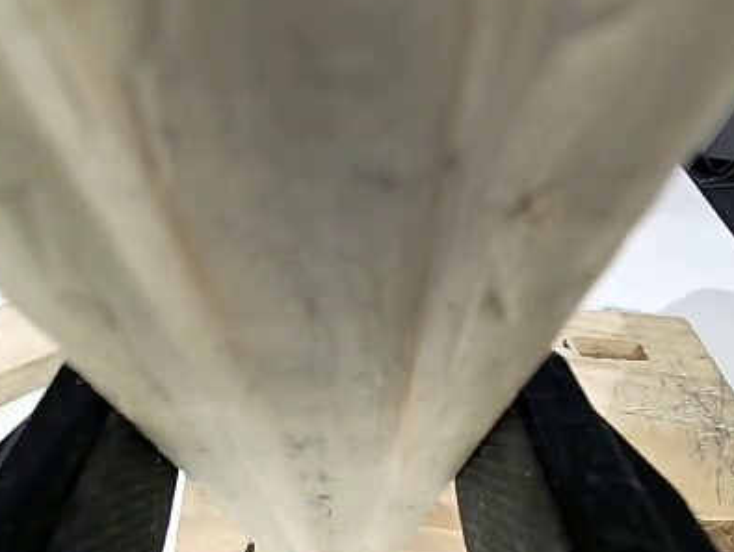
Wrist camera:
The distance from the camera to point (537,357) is 2.4 in.
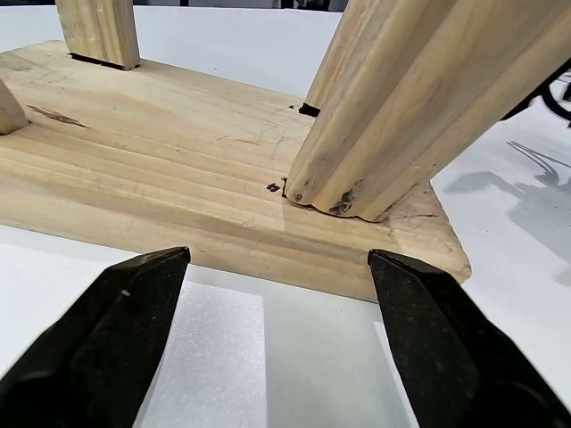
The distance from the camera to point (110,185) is 3.8 in.
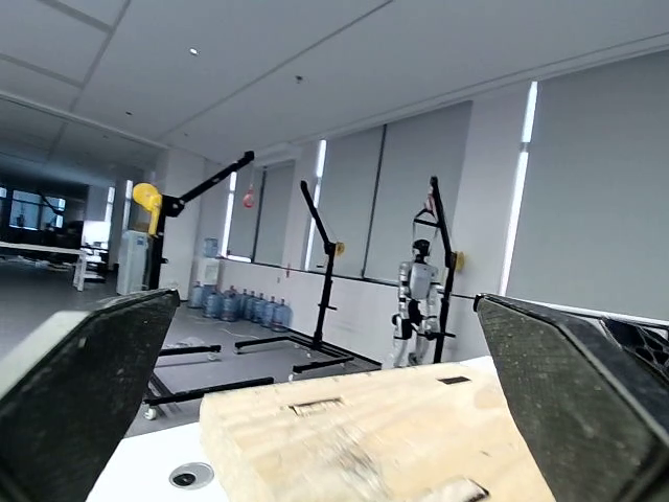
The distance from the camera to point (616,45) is 79.1 in.
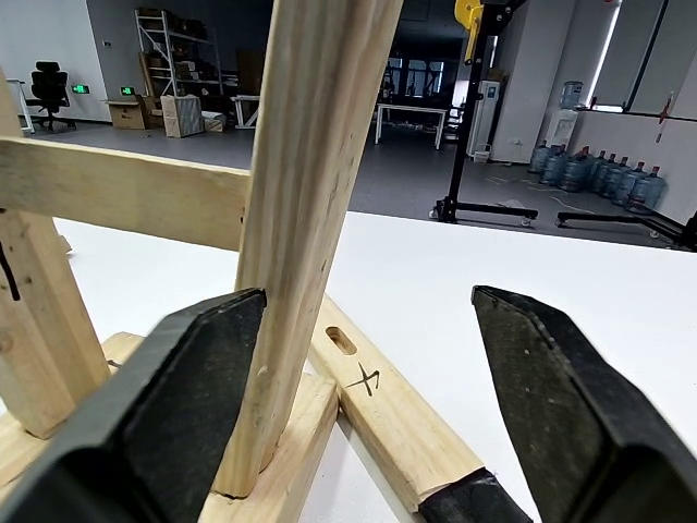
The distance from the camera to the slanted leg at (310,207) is 3.6 in.
